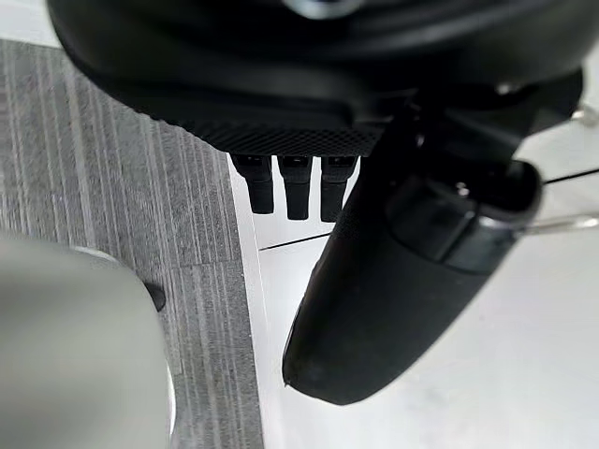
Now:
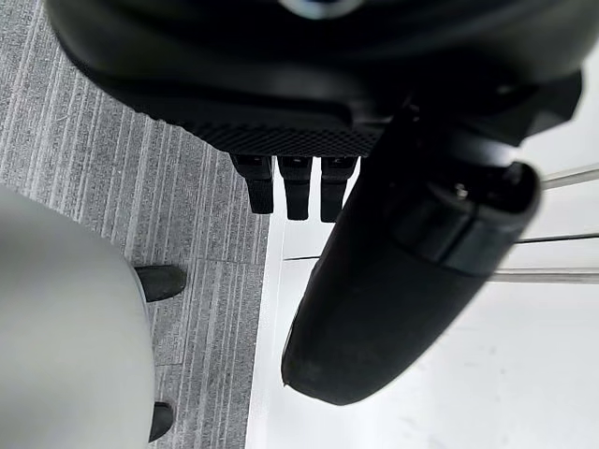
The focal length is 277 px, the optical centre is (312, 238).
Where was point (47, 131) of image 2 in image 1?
out of view
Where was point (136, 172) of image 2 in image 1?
[78, 194]
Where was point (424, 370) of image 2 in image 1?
hidden
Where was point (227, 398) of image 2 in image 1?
[236, 392]
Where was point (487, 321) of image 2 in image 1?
hidden
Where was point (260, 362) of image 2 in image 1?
[259, 351]
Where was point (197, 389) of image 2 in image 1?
[204, 392]
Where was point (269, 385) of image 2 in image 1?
[273, 371]
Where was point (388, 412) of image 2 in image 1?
hidden
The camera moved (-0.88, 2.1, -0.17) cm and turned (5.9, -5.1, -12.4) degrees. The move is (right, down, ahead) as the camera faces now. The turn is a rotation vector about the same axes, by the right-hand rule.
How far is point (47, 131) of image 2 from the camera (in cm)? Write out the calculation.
In image 1: out of view, so can't triangulate
Estimated depth ≈ 51.8 cm
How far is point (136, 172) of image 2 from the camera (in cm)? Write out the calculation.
In image 1: (78, 194)
Lens distortion: small
Without the rotation = (78, 194) rotated by (-5.9, 5.1, 12.4) degrees = (131, 182)
Shift in y = 182 − 172 = 10 px
Pixels from centre = 182 − 238 = -56 px
Depth = (focal length × move down − pixels from centre × move ahead) ÷ shift = (277 × 2.1 − (-56) × (-0.17)) ÷ 10 = (581.7 − 9.52) ÷ 10 = 572.18 ÷ 10 = 57.2 cm
